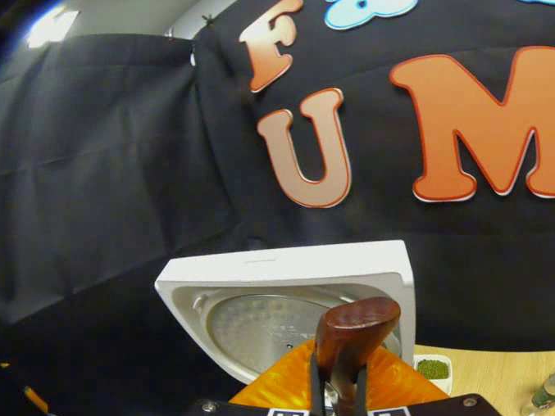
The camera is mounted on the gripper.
- camera to the point at column 194, row 56 distance pls
In m, please. Round it. Reply in plain English.
- I'd say 0.71 metres.
- What's the depth of the point at column 491, row 78 in this frame? In m, please. Round it. Reply in plain English.
- Depth: 0.27 metres.
- Of the point at column 335, row 132 and the point at column 190, row 66, which one is farther from the camera? Reply in plain English.
- the point at column 190, row 66
- I need the actual distance from the point at column 335, row 132 to the point at column 491, row 78, not the on-screen one. In m, please. Round it. Reply in plain English.
- ~0.33 metres
- Compute the norm of the vector from the point at column 194, row 56 to the point at column 436, row 69. In m, please. Round it. Reply in plain English.
- 0.74 metres
- In this picture, how far from the camera is the point at column 193, row 69? In m, please. Round it. Reply in plain English.
- 0.72 metres, roughly.
- What's the range from the camera to the point at column 436, row 69? In m, please. Round it. Reply in plain English.
- I'd say 0.33 metres.
- what depth is the point at column 340, row 85 at
In m, please. Round it. Reply in plain English.
- Around 0.47 metres.
